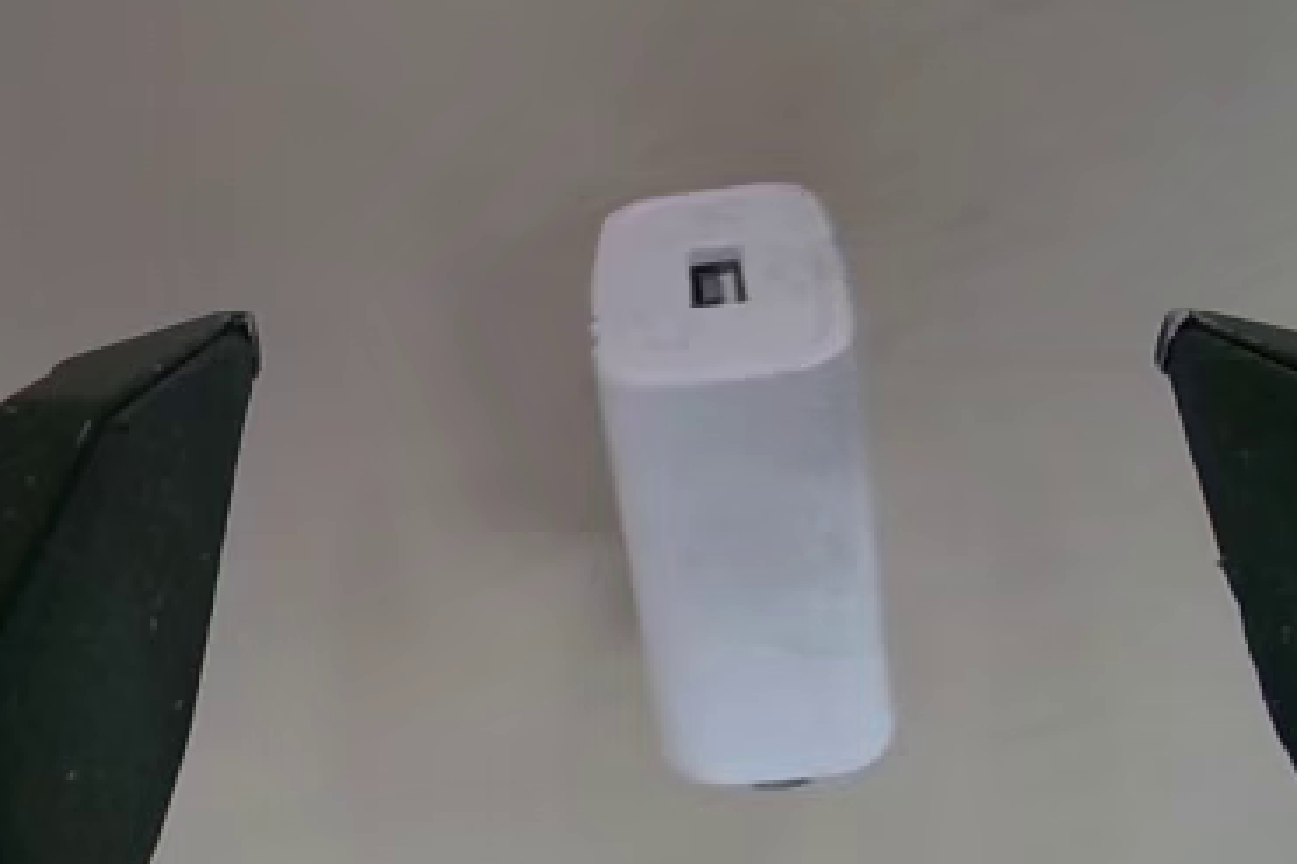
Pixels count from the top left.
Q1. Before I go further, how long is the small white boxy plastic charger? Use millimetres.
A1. The estimate for the length of the small white boxy plastic charger is 51 mm.

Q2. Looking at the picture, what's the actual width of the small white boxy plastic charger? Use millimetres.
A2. The width of the small white boxy plastic charger is 20 mm.

